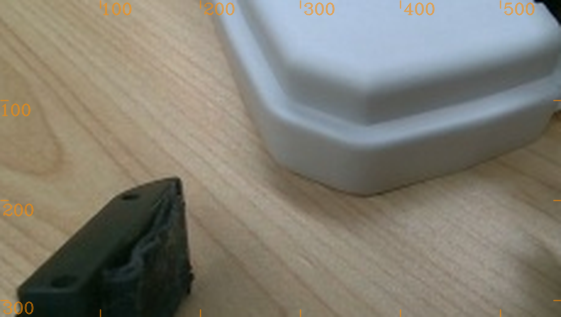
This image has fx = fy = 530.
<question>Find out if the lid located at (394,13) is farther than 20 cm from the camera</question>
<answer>Nope</answer>
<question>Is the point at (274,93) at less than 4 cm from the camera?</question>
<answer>Nope</answer>
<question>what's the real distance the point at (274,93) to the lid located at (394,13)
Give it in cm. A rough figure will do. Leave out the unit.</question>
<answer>3</answer>
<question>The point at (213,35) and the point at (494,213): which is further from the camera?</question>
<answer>point at (213,35)</answer>
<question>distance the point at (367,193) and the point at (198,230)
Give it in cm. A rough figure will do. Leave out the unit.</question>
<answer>4</answer>
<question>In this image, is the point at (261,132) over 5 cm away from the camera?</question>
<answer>Yep</answer>
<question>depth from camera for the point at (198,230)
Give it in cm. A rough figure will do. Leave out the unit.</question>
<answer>12</answer>
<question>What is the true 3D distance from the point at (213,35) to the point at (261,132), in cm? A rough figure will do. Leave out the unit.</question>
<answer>4</answer>
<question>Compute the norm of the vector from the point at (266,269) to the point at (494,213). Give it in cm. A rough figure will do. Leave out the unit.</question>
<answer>5</answer>
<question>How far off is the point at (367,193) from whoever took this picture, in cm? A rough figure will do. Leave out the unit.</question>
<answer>12</answer>
